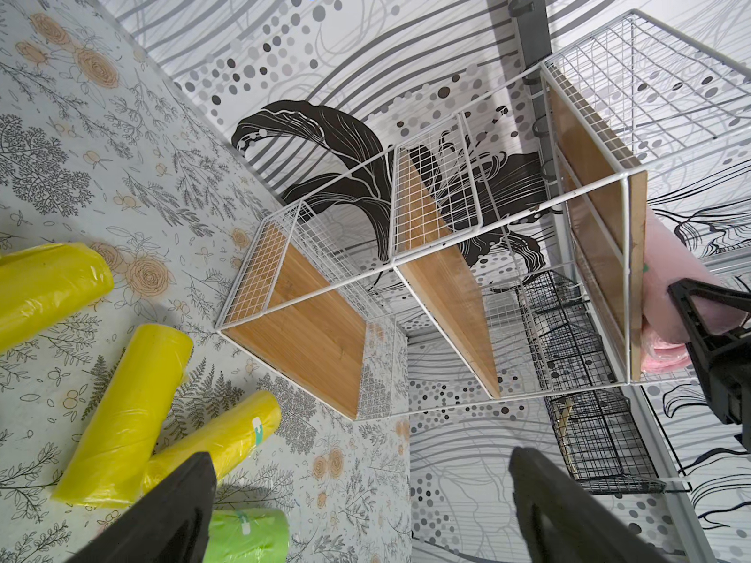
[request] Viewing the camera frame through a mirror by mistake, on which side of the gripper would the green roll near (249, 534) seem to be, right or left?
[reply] Right
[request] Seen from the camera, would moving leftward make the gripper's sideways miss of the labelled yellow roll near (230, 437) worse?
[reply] No
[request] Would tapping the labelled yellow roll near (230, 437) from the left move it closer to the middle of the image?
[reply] Yes
